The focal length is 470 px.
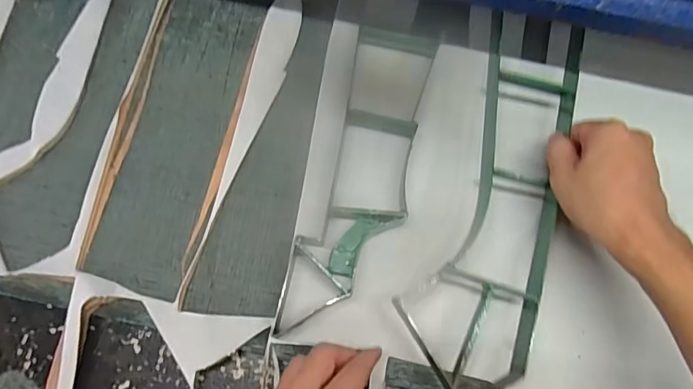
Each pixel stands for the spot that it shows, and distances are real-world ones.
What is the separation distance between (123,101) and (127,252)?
0.514ft

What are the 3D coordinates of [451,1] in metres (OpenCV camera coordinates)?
(0.115, -0.212, 0.523)

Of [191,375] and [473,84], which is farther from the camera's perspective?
[473,84]

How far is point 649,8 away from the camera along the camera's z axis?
38.6cm

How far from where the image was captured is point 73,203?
1.522 feet

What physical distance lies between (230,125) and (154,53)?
0.397 ft

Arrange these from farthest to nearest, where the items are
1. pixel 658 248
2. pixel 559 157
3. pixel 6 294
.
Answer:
pixel 6 294 → pixel 559 157 → pixel 658 248

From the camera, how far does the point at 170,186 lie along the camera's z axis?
46.7 centimetres

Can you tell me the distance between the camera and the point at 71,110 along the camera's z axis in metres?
0.492

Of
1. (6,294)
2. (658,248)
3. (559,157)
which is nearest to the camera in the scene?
(658,248)

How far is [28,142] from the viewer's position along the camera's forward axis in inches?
18.84

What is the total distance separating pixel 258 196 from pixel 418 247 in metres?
0.163

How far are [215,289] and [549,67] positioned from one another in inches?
15.84

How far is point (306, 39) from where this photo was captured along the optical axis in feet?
1.679

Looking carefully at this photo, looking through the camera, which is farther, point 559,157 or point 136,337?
point 136,337

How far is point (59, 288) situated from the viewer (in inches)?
17.34

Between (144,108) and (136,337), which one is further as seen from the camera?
(144,108)

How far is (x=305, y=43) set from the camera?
51.0cm

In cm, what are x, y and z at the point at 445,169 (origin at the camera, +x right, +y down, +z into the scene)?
(9.9, -2.4, 46.7)

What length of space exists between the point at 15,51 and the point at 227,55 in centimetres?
22.1

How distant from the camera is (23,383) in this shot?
438 mm

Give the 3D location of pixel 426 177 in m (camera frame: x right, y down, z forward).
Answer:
(0.079, -0.017, 0.465)

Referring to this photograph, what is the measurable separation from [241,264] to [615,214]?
320mm
